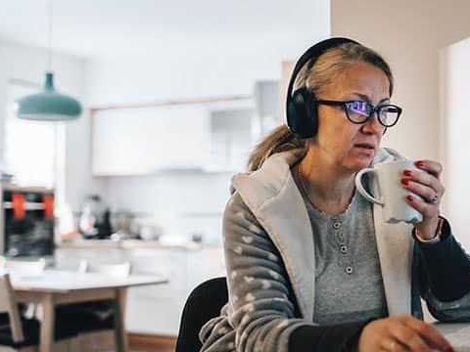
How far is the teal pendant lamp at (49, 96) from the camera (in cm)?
439.1
